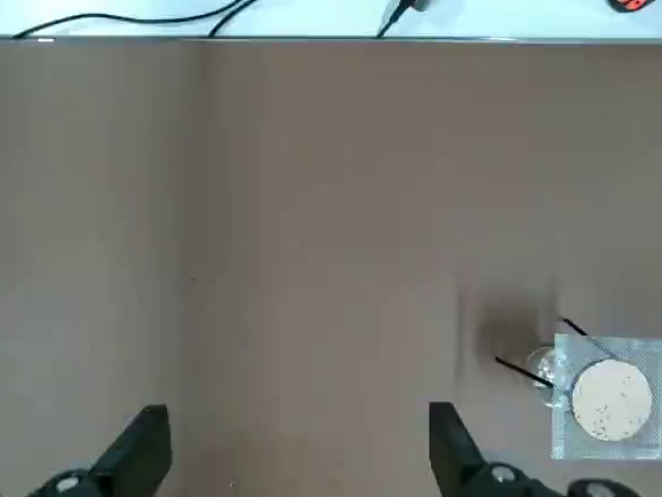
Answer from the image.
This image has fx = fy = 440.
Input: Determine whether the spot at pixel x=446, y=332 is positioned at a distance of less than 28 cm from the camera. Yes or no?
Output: No
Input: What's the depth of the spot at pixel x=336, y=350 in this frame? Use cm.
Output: I'd estimate 56.5 cm.
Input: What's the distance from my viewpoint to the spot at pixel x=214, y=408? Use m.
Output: Roughly 0.561 m from the viewpoint.
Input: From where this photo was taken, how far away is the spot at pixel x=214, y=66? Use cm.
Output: 55.7 cm or so.
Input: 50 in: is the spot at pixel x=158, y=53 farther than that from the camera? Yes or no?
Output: No
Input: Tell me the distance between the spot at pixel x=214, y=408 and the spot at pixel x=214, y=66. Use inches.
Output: 17.1 in or so.
